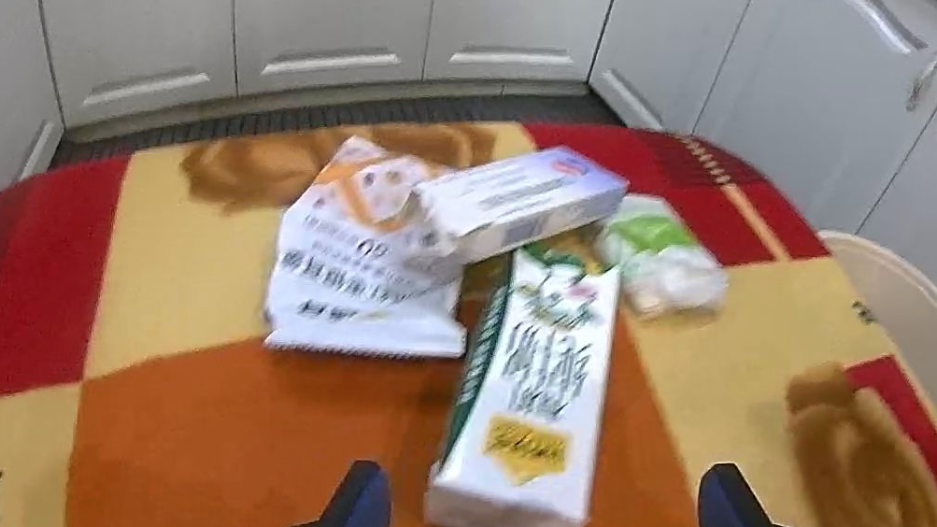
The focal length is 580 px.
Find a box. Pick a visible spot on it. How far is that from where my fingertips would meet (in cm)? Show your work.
Where the fingertips would meet: pixel (542, 487), depth ≈ 13.1 cm
Box: pixel (512, 473), depth ≈ 17.1 cm
Ahead = object depth − fingertip depth = 17.1 − 13.1 = 4.0 cm
Right of the fingertips ≈ -0.9 cm
Down from the fingertips ≈ 0.7 cm
Total distance = √(ahead² + right² + down²) = √(4.0² + (-0.9)² + 0.7²) = 4.2 cm
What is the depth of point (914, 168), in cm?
70.8
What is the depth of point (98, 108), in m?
0.944
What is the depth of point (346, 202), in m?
0.242
